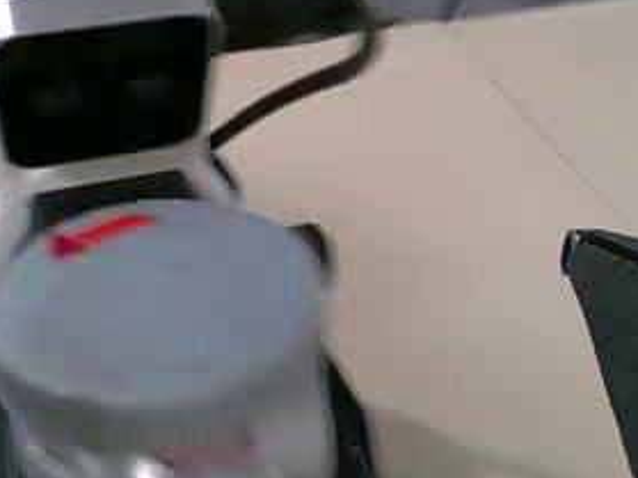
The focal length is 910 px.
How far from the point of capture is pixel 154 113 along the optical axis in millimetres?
170

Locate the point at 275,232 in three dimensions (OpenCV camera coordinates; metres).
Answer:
(-0.006, -0.001, 0.126)

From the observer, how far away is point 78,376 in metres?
0.100

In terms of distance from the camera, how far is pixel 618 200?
500 millimetres

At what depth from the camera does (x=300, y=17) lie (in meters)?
0.173

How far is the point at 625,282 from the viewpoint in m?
0.097

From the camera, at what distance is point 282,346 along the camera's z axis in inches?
4.13

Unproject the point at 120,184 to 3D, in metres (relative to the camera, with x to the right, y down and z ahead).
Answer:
(-0.041, -0.011, 0.182)

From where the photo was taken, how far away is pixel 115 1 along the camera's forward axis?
148 mm

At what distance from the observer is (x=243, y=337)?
105 millimetres

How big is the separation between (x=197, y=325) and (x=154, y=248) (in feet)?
0.063

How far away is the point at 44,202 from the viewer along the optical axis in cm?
17.9

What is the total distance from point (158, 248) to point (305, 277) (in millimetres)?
21

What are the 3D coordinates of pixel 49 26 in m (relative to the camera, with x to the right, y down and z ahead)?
(-0.045, -0.035, 0.144)
